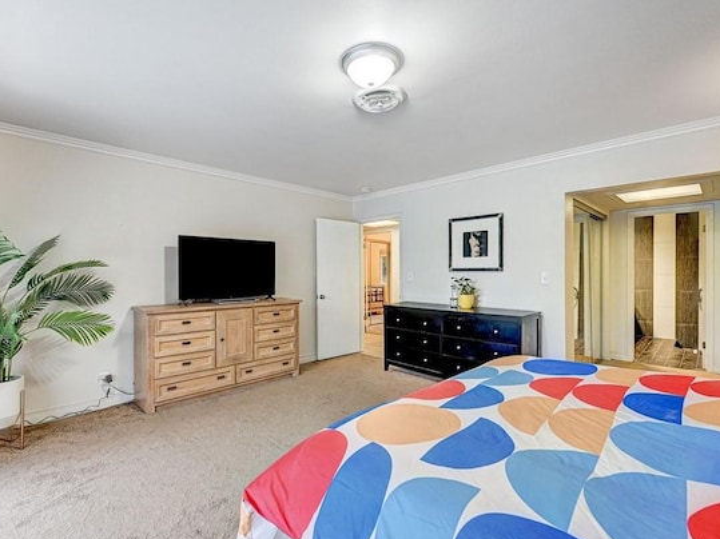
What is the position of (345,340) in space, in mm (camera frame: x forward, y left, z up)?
(5380, 228, -1036)

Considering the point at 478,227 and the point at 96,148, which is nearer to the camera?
the point at 96,148

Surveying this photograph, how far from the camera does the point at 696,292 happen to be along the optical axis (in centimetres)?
624

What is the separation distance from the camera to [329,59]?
6.61 ft

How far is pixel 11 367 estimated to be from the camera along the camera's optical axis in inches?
107

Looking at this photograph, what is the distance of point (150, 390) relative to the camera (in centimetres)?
312

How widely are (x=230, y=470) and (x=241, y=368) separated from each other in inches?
62.5

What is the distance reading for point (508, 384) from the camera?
6.06 ft

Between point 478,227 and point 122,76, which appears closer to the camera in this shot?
point 122,76

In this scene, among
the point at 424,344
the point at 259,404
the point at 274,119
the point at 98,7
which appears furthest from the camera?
the point at 424,344

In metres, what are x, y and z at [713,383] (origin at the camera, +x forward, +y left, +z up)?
(1.90, -1.72, -0.56)

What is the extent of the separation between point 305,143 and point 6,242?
2.39m

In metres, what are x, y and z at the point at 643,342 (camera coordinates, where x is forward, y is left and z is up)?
(6.52, -4.74, -1.23)

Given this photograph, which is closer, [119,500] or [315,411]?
[119,500]

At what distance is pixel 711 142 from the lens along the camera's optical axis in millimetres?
2981

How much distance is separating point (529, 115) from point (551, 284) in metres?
1.74

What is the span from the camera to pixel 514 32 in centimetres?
185

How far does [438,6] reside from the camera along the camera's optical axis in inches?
64.7

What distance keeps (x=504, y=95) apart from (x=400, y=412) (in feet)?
6.96

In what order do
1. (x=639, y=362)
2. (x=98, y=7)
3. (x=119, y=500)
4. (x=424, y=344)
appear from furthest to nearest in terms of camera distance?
(x=639, y=362) → (x=424, y=344) → (x=119, y=500) → (x=98, y=7)

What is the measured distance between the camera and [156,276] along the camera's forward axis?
363 centimetres

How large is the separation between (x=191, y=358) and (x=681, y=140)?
4501 mm

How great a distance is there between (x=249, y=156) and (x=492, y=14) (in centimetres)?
257
